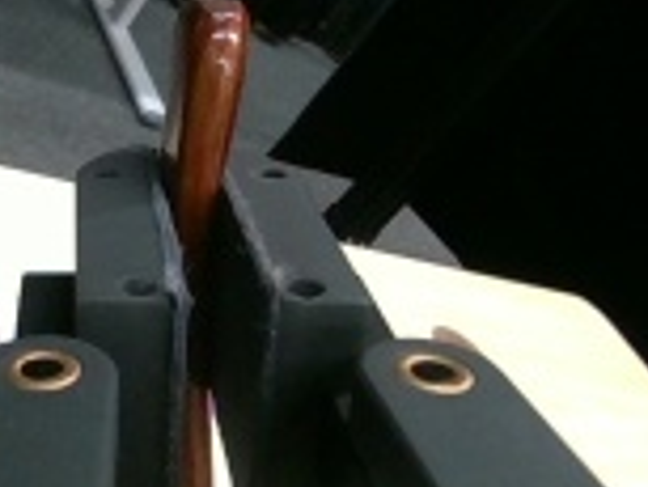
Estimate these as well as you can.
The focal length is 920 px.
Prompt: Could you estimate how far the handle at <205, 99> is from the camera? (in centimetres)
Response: About 9.5 cm.

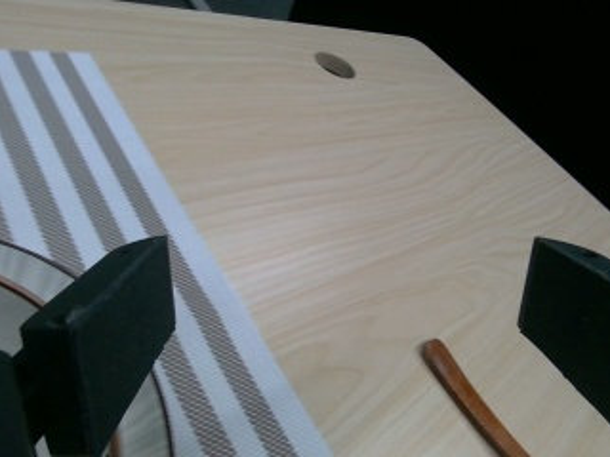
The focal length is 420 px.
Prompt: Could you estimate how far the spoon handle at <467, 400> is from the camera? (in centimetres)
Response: About 22.7 cm.

